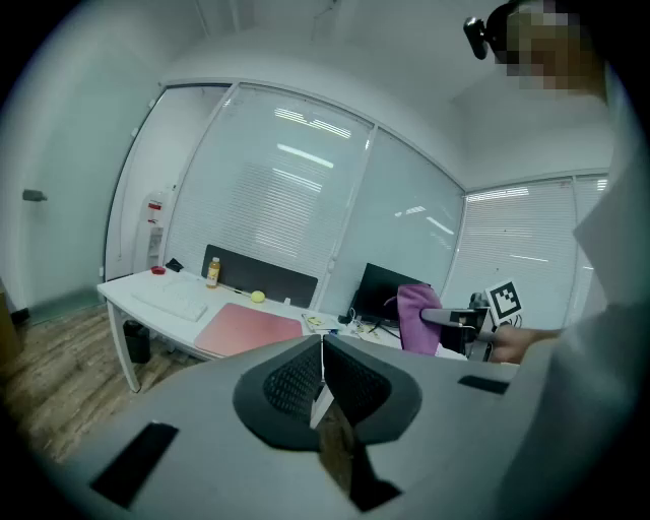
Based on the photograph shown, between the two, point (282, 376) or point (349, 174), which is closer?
point (282, 376)

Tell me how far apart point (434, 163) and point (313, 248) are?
144.7 centimetres

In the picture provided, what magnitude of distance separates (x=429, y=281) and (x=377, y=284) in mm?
717

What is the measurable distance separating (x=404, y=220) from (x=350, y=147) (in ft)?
2.39

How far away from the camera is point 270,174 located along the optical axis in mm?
936

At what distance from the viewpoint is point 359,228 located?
109.5cm

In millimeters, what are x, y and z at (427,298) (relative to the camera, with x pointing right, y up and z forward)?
(220, -78, 280)

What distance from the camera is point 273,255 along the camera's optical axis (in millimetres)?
1010

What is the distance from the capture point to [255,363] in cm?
6.4

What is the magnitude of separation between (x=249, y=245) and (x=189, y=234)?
46.0 centimetres

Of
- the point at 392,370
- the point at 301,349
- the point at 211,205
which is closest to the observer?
the point at 392,370

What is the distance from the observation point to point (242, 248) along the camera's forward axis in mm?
962

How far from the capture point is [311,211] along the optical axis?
3.351 ft

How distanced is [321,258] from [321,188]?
1.629ft

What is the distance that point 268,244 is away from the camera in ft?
3.27

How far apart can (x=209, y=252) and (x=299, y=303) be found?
2.302 ft

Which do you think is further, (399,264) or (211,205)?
(399,264)

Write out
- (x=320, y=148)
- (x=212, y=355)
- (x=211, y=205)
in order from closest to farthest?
(x=212, y=355) < (x=211, y=205) < (x=320, y=148)

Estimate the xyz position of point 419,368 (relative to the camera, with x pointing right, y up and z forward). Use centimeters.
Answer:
(4.6, -5.0, 5.6)

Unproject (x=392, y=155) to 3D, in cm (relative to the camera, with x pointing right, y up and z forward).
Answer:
(59.6, 89.5, 108.1)

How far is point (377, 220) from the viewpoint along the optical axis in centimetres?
111.7

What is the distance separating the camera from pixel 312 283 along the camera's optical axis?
1041 millimetres
